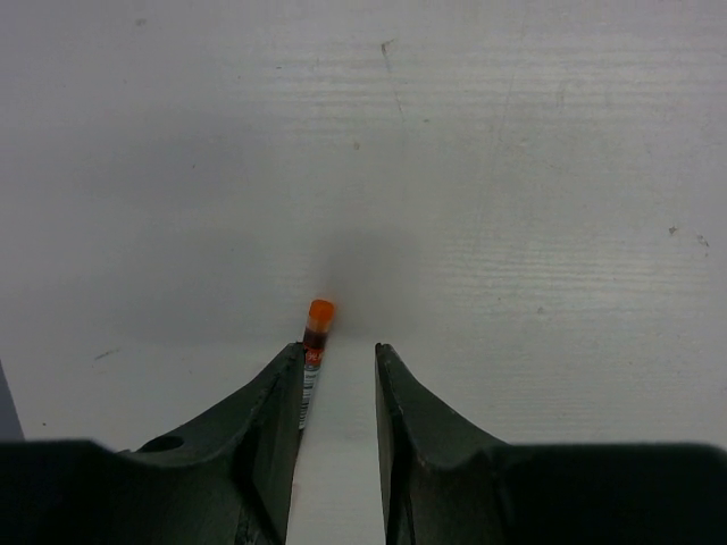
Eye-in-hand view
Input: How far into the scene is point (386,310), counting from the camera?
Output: Point (386,310) has a depth from the camera of 0.179 m.
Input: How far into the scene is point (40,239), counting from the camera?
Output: Point (40,239) has a depth from the camera of 0.178 m.
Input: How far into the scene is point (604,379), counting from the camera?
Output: Point (604,379) has a depth from the camera of 0.183 m.
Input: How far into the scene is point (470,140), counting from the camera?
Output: Point (470,140) has a depth from the camera of 0.156 m.
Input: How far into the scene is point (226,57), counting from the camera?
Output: Point (226,57) has a depth from the camera of 0.152 m.
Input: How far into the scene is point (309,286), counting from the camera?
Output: Point (309,286) has a depth from the camera of 0.178 m.
